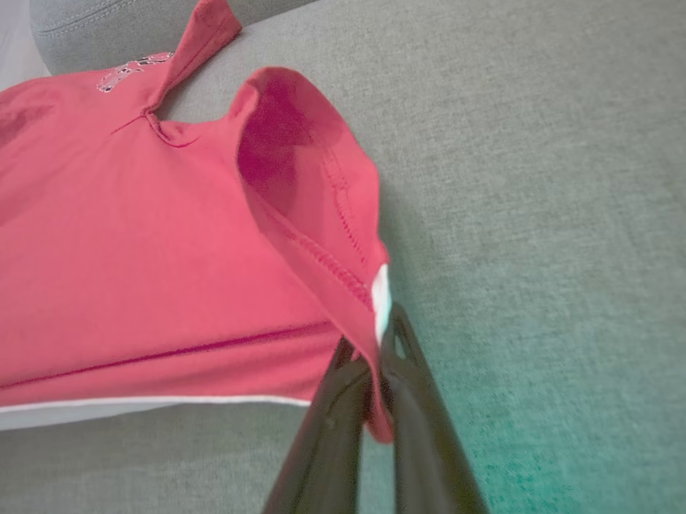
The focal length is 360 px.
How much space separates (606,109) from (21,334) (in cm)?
26.5

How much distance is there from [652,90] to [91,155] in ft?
0.875

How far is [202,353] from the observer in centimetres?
13.8

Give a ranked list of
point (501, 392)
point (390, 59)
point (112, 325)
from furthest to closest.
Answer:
1. point (390, 59)
2. point (112, 325)
3. point (501, 392)

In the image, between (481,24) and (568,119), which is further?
(481,24)

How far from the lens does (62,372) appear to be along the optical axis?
0.155 metres

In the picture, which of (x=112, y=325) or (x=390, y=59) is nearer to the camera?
(x=112, y=325)

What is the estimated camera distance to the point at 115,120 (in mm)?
218

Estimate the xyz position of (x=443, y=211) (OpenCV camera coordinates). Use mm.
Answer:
(38, -17, 136)

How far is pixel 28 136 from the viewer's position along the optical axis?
0.239m

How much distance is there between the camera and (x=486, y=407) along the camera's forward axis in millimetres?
110

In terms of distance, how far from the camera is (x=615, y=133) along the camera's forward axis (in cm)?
12.9

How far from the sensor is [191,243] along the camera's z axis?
6.25 inches

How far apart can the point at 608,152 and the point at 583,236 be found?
36 mm

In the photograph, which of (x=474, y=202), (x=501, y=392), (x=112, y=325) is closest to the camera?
(x=501, y=392)

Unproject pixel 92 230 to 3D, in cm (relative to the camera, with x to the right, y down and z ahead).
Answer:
(-12.0, -1.2, 18.2)

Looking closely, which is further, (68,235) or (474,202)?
(68,235)

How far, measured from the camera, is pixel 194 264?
15.4cm

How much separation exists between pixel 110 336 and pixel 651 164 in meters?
0.218

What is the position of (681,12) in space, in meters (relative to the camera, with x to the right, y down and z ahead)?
(0.143, -0.105, 0.141)

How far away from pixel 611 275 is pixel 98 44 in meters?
0.475

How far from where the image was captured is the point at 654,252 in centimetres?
11.0

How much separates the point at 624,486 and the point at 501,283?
0.071m
